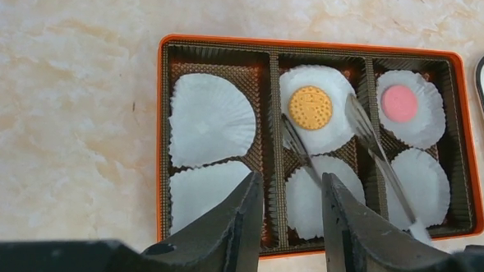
Suppose a hand passes sideways just in front of the lens, blocking the orange cookie seen at (308, 103) earlier than the pink cookie seen at (398, 99). From which side, left or right, did it enter? Answer: left
With x increasing to the right across the image, is the x-coordinate of the pink cookie seen at (398, 99) less than that of the orange cookie seen at (308, 103)? Answer: no
